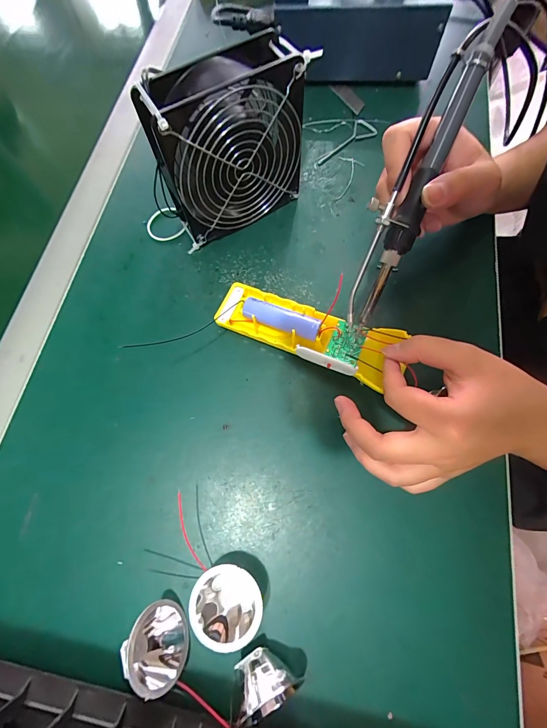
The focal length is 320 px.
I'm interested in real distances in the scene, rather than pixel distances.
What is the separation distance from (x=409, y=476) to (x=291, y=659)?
0.143m

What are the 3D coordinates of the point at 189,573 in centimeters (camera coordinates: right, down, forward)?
(-5.9, 14.8, 22.2)

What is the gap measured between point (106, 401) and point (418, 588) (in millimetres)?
285

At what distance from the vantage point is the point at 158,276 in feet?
1.015

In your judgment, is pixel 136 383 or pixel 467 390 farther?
pixel 136 383

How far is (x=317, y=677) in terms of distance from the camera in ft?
0.671

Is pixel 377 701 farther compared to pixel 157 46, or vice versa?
pixel 157 46

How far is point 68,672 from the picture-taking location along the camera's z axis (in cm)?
20.3

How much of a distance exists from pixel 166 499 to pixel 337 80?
0.481 metres

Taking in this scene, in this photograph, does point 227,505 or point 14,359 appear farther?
point 14,359

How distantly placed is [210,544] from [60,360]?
204 mm

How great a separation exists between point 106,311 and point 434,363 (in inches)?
11.21

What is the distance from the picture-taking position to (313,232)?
0.317 m

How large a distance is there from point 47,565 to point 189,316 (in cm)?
22.0

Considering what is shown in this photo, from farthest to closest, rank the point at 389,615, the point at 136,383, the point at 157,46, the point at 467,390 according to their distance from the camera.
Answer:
the point at 157,46 → the point at 136,383 → the point at 389,615 → the point at 467,390

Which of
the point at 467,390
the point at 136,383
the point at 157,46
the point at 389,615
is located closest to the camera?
the point at 467,390

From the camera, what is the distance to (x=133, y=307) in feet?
0.987

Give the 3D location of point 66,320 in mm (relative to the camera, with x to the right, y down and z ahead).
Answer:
(-194, -41, 295)

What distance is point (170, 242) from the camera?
319mm

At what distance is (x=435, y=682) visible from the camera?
204 mm

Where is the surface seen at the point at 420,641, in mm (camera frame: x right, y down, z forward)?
(101, 190, 215)

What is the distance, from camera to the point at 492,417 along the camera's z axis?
0.618ft

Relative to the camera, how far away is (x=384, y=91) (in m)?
0.372
